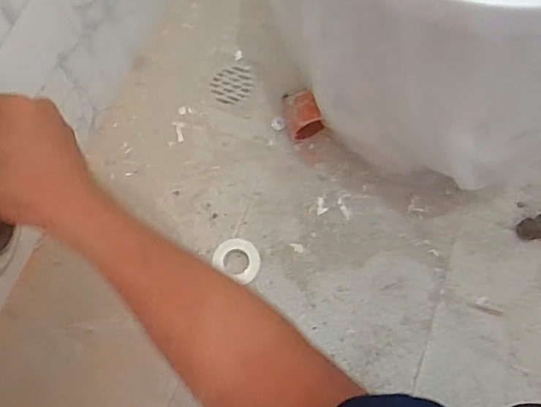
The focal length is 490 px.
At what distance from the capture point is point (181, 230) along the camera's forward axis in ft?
2.39

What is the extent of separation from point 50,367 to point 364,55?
1.900 ft

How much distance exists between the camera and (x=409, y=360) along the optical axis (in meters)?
0.68

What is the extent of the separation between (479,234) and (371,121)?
0.870ft

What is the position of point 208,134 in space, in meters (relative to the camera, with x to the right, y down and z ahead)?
(-0.099, -0.111, 0.783)

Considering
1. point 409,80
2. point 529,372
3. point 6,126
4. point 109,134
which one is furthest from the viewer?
point 109,134

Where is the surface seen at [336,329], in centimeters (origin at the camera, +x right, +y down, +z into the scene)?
(9.3, 17.5, 68.4)

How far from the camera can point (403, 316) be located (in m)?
0.69

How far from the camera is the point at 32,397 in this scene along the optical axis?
2.187 feet

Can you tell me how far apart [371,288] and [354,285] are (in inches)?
0.95

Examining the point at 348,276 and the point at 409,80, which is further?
the point at 348,276

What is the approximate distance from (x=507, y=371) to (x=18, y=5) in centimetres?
76.2

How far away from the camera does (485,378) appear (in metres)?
0.67

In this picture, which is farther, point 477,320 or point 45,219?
point 477,320

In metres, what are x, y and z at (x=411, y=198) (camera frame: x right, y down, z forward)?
(0.212, -0.008, 0.736)

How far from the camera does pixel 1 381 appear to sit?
2.208ft

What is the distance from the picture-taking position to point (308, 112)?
2.322ft

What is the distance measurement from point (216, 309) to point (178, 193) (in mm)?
416

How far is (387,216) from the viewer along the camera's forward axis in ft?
2.38

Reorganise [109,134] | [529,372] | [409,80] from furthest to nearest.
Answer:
[109,134]
[529,372]
[409,80]

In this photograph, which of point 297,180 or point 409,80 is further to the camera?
point 297,180

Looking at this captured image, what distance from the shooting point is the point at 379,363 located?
26.58 inches

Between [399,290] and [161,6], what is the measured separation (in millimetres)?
602
